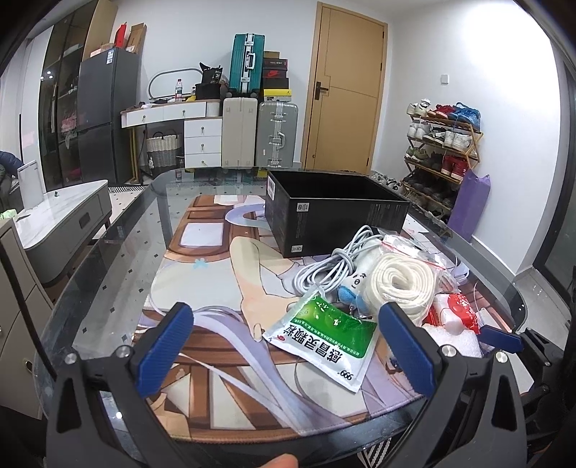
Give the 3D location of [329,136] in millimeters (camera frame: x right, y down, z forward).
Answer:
(498, -1185, 2328)

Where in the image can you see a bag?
(403, 284)

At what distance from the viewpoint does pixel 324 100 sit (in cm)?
207.6

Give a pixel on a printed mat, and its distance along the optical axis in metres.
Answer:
(216, 274), 0.219 metres

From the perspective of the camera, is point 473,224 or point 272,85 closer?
point 473,224

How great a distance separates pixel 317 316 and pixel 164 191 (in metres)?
0.519

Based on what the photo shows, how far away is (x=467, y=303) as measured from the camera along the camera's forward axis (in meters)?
0.172

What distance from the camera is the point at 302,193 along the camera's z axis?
331mm

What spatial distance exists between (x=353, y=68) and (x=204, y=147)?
1.873m

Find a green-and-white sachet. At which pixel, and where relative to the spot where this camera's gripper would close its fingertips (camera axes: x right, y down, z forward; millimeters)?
[324, 342], offset (29, 43, 20)

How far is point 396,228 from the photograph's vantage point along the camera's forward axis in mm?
284

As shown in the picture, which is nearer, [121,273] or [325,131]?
[121,273]

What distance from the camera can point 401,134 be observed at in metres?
1.967

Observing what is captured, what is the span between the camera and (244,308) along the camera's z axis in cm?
18.5

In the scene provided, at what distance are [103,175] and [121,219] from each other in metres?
2.085

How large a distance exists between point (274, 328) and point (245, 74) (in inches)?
78.90

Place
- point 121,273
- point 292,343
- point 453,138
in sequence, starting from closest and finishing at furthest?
point 292,343 < point 121,273 < point 453,138

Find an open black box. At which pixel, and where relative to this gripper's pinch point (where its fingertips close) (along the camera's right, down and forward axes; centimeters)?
[335, 212], offset (5.4, -6.4, 10.8)

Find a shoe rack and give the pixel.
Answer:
(443, 151)

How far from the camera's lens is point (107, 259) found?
21.8 cm

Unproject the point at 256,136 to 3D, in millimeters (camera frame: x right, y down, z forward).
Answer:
(-258, -900, 1784)

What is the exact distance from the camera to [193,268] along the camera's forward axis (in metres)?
0.222
